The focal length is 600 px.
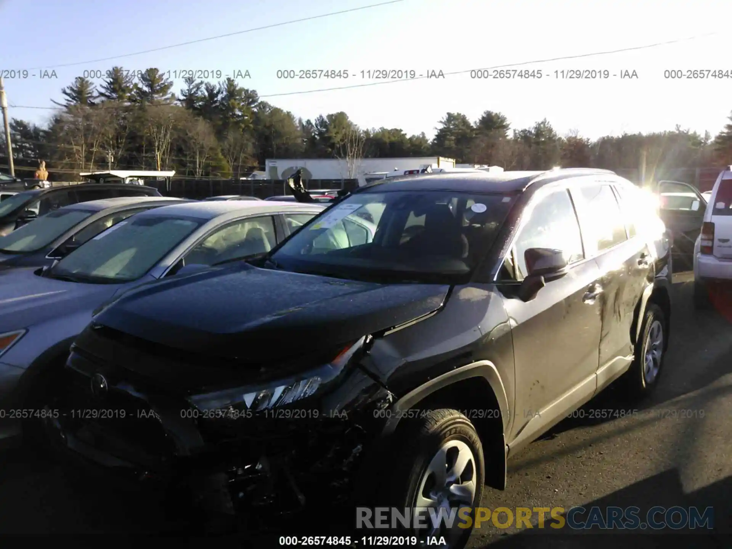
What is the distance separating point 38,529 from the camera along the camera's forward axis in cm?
317

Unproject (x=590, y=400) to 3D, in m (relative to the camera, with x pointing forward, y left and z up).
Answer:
(4.96, -1.84, -1.04)

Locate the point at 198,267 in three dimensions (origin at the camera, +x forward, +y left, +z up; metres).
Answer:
(3.90, 1.08, 0.05)

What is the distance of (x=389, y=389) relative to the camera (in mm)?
2422

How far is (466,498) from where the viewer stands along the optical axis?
2789 mm

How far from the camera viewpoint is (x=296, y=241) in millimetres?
4016

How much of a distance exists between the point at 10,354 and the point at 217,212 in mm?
2114

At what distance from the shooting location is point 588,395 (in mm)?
3898

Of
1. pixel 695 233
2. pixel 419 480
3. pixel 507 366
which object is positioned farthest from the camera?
pixel 695 233

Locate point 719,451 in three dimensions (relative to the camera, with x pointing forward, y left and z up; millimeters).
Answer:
(4074, -2381, -1191)

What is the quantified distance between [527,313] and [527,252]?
0.33m

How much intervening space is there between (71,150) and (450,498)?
56.1m

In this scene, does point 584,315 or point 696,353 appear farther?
point 696,353

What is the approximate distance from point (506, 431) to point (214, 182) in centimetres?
4858

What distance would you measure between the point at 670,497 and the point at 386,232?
7.54 ft

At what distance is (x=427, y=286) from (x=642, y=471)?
2.01m

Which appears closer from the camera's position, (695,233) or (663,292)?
(663,292)

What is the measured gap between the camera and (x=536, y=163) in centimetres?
4988

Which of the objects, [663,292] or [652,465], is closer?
[652,465]

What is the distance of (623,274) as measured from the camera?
166 inches

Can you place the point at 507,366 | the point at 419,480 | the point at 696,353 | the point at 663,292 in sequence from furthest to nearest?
the point at 696,353 > the point at 663,292 > the point at 507,366 > the point at 419,480

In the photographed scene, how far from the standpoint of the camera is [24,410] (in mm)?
3590

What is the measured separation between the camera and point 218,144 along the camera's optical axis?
65.4 meters
